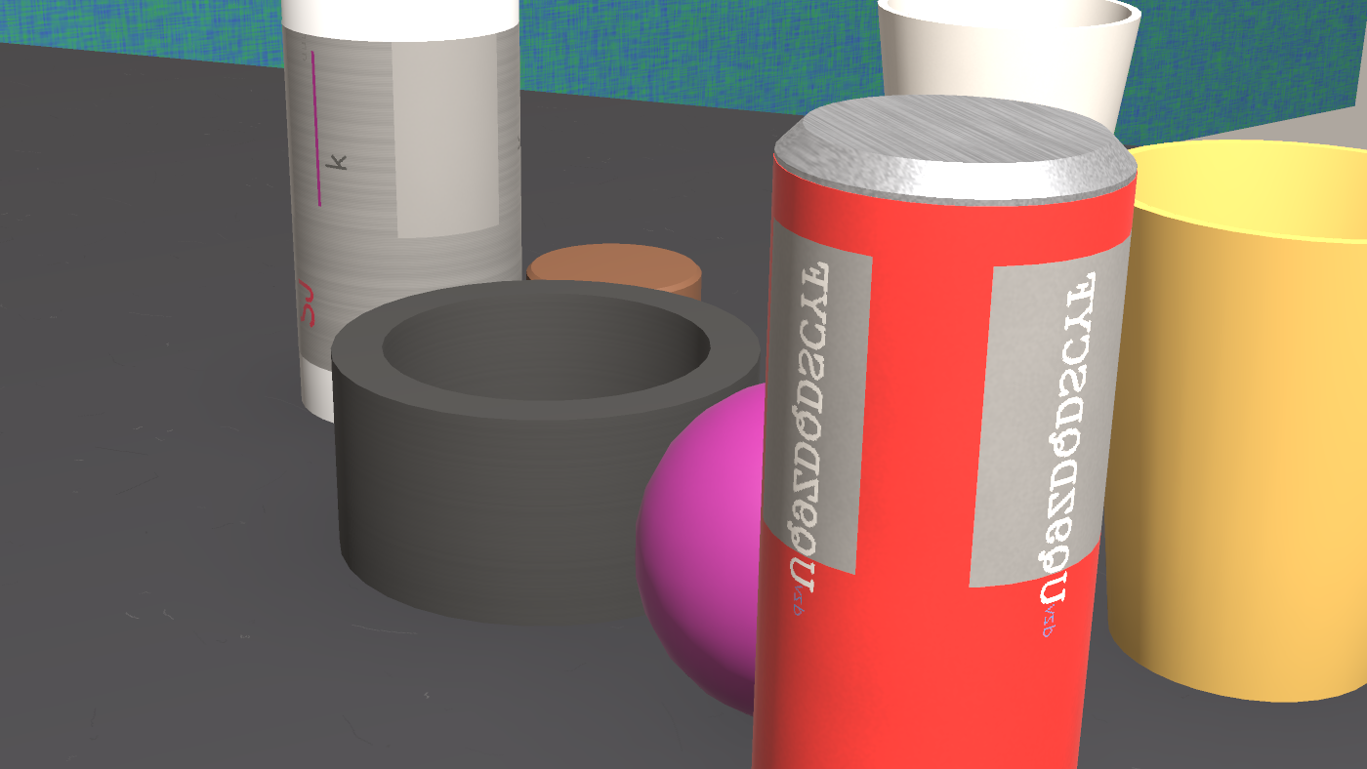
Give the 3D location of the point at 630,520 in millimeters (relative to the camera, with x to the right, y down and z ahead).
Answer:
(-11, 29, 423)

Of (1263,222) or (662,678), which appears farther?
(1263,222)

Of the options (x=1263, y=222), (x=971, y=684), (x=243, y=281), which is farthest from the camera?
(x=243, y=281)

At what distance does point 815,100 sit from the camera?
13.883 ft

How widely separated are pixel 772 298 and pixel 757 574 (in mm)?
77

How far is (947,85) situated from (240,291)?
0.239 meters

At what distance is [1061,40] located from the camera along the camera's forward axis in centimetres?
58.8

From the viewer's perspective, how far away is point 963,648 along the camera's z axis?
28.9 centimetres

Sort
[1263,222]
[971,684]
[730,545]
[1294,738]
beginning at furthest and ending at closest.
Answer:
[1263,222] → [1294,738] → [730,545] → [971,684]

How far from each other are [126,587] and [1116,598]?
0.716ft

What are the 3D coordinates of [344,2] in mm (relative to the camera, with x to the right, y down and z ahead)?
(-85, -96, 493)

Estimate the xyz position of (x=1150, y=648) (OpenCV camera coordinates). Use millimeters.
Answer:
(98, 55, 411)

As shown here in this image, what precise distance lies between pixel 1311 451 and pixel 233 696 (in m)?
0.217

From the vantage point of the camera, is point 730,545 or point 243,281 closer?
point 730,545

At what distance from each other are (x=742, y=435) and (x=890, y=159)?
0.104 meters

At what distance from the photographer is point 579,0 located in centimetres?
377.1

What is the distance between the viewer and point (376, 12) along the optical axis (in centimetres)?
49.2

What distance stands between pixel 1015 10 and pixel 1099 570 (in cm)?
26.4

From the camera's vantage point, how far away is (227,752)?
37.5 centimetres

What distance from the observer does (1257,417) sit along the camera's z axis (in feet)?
1.228

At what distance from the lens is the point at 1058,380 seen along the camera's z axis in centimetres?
27.8

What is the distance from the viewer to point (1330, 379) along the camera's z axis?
1.206ft

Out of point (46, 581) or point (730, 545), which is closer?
point (730, 545)
